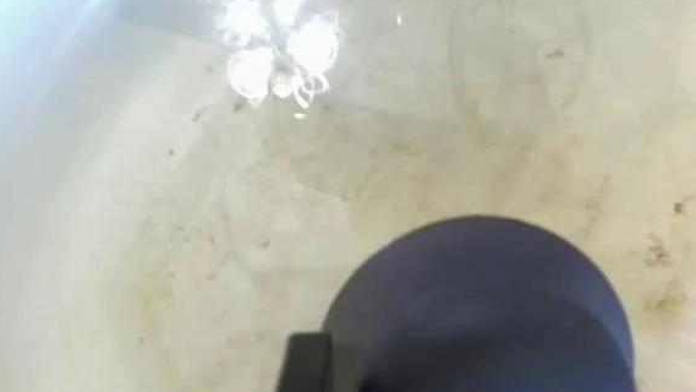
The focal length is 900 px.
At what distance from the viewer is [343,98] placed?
265 millimetres

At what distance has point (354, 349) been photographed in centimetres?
16.5

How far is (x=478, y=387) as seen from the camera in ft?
0.511

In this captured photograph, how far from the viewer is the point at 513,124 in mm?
265

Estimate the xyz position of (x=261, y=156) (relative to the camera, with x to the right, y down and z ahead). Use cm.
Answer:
(-2.5, -1.1, 26.7)

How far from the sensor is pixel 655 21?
258mm

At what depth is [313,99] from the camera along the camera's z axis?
0.868 ft

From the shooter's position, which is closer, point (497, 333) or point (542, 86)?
point (497, 333)

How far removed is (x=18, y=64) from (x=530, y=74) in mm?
138

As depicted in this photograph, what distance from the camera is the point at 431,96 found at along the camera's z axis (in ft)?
0.868

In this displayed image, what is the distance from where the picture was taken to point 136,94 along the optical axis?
0.863 feet

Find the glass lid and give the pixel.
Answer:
(383, 121)

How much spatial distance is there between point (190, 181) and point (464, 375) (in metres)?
0.134

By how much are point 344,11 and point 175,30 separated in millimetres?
47

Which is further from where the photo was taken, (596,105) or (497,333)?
(596,105)

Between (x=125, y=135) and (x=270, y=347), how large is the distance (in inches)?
2.96

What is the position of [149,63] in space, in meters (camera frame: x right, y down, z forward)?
(-0.055, -0.037, 0.262)
